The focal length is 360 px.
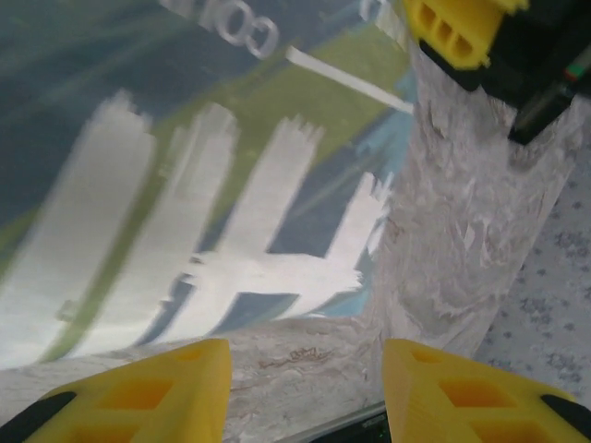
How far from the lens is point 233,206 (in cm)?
12.5

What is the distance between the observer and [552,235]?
0.562 meters

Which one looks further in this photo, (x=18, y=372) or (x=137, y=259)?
(x=18, y=372)

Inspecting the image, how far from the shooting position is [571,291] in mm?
534

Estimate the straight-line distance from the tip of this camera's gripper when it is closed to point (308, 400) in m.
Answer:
0.231

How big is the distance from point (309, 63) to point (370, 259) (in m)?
0.088

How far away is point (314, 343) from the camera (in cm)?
26.8

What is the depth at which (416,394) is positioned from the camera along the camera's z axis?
6.6cm

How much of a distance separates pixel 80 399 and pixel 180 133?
7.8cm

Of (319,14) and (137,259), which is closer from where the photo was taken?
(137,259)

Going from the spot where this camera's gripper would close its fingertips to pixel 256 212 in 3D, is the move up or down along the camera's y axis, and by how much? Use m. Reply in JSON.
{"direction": "up", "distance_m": 0.038}

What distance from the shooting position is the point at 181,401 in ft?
0.202

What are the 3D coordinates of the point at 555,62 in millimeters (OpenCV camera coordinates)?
(101, -63, 142)

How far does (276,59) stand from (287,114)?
0.019 m

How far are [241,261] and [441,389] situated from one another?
8.2 centimetres

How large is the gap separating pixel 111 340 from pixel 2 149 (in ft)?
0.201

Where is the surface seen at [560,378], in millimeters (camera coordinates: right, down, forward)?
(385, 231, 528)

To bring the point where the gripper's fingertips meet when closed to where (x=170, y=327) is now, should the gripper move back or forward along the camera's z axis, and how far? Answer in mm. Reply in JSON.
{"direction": "forward", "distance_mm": 29}

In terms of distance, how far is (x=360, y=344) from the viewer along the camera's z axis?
31.3cm

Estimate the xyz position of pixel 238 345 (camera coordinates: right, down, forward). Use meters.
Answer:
(-0.037, 0.074, 0.217)

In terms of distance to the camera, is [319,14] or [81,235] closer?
[81,235]

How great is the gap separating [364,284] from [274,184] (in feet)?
0.232

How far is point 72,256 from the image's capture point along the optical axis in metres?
0.100

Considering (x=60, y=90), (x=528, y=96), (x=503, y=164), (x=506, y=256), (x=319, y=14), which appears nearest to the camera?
(x=60, y=90)

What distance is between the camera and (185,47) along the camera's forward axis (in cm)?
11.0

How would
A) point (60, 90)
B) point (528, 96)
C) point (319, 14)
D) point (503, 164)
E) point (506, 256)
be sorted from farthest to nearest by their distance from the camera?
1. point (506, 256)
2. point (503, 164)
3. point (528, 96)
4. point (319, 14)
5. point (60, 90)

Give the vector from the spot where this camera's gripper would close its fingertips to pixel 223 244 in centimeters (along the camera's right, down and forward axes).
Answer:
(-2.8, -2.7, 3.2)
